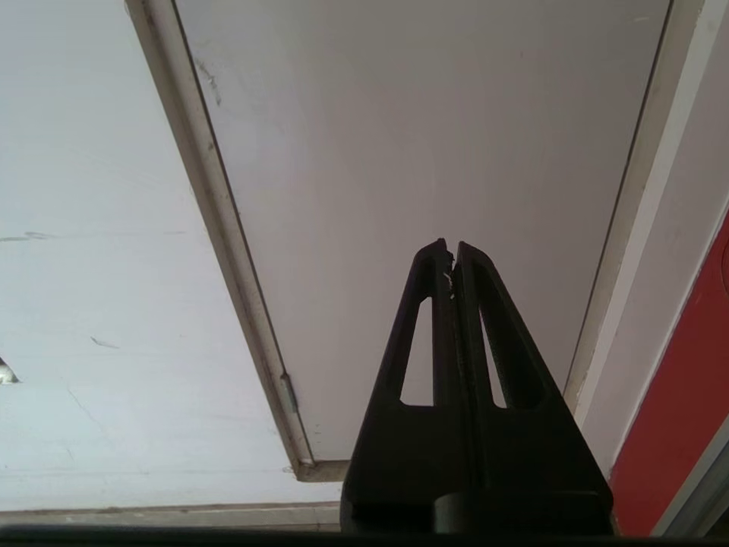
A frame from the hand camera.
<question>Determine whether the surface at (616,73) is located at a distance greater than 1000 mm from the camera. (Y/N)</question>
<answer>N</answer>
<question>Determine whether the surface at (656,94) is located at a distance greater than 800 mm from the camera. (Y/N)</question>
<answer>N</answer>
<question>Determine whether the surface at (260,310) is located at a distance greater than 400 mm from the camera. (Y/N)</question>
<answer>Y</answer>
